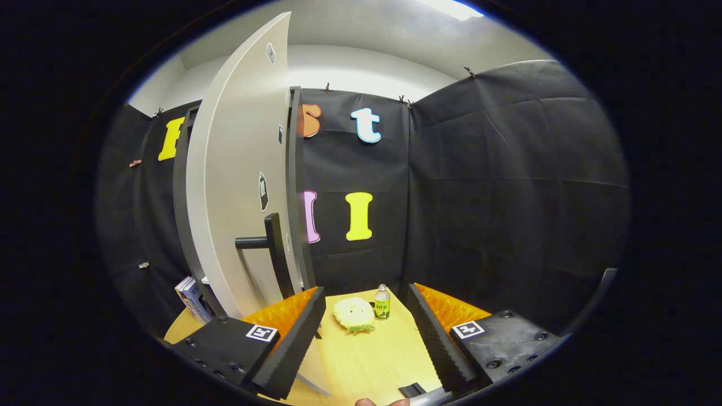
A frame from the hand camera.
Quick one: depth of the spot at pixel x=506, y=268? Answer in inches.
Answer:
The depth is 24.6 inches.
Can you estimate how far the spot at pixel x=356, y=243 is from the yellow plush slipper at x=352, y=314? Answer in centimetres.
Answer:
I'd say 53.1 centimetres.
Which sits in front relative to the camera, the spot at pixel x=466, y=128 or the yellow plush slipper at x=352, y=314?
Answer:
The yellow plush slipper at x=352, y=314 is the nearer one.
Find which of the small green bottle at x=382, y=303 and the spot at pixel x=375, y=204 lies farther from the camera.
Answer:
I'd go with the spot at pixel x=375, y=204.
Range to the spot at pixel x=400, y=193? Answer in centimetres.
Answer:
The depth is 117.2 centimetres.
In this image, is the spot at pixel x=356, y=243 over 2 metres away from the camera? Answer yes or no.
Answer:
No.
